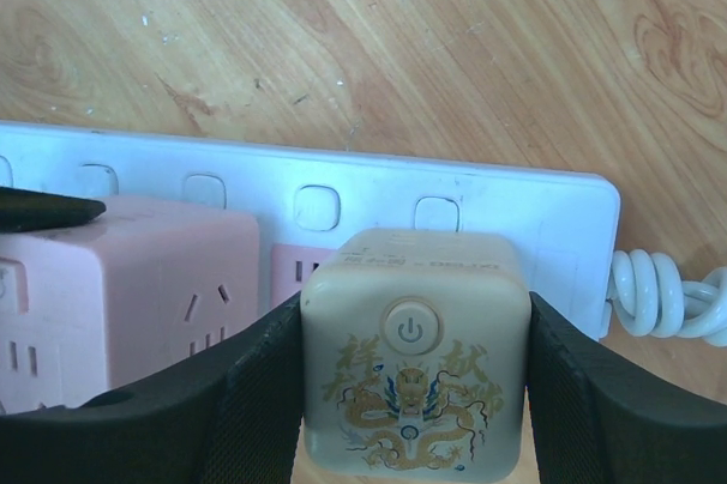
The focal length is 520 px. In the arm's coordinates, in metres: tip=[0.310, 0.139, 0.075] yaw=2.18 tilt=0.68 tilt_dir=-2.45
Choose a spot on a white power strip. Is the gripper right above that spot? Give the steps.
White power strip: pixel (319, 195)
Spot straight below the gripper: (420, 303)
Error right in the picture ≈ -0.039 m
Error up in the picture ≈ 0.027 m
Picture right, in the arm's axes = (cos(yaw), sin(yaw)) = (cos(2.18), sin(2.18)) = (-0.572, 0.820)
Picture up, in the arm's axes = (-sin(yaw), cos(yaw)) = (-0.820, -0.572)
Move = error right × picture right + error up × picture up = -0.039 × (-0.572, 0.820) + 0.027 × (-0.820, -0.572) = (0.000, -0.047) m
New position = tip + move = (0.310, 0.139) + (0.000, -0.047) = (0.310, 0.092) m
Distance to move = √(0.000² + (-0.047)²) = 0.047 m
Lined up (within 0.02 m)? 0.047 ≥ 0.02, so no
